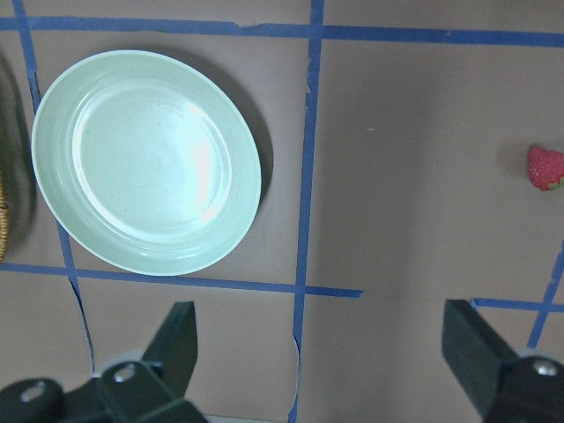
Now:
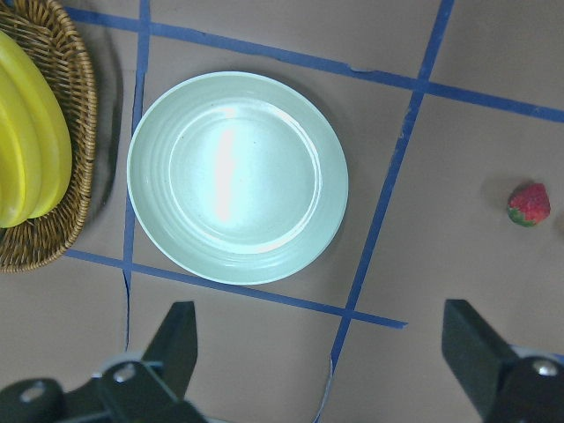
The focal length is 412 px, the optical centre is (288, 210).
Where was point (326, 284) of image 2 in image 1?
[270, 262]
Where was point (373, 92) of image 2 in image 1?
[267, 49]
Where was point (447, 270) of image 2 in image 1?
[392, 228]
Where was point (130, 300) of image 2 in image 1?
[83, 306]
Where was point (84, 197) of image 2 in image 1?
[0, 209]
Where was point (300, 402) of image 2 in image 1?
[274, 388]
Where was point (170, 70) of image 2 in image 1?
[58, 63]
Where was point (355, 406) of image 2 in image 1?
[332, 386]
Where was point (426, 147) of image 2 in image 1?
[338, 98]
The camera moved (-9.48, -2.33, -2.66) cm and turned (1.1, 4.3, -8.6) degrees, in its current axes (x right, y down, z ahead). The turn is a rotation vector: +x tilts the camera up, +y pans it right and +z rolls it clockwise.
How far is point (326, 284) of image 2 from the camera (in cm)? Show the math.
Match in image 1: (270, 262)
Lens distortion: small
Without the rotation = (270, 262) rotated by (-1.1, -4.3, 8.6) degrees = (231, 265)
Parallax in x = 231 - 326 = -95 px
Pixels from centre = 231 - 288 = -57 px
Depth = (focal length × move right - pixels from centre × move ahead) / parallax = (412 × (-9.48) - (-57) × (-2.66)) / (-95) = (-3905.76 - 151.62) / (-95) = -4057.38 / (-95) = 42.7 cm
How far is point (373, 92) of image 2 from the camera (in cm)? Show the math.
Match in image 1: (267, 49)
Lens distortion: small
Without the rotation = (267, 49) rotated by (-1.1, -4.3, 8.6) degrees = (260, 54)
Parallax in x = 260 - 373 = -113 px
Pixels from centre = 260 - 288 = -28 px
Depth = (focal length × move right - pixels from centre × move ahead) / parallax = (412 × (-9.48) - (-28) × (-2.66)) / (-113) = (-3905.76 - 74.48) / (-113) = -3980.24 / (-113) = 35.2 cm
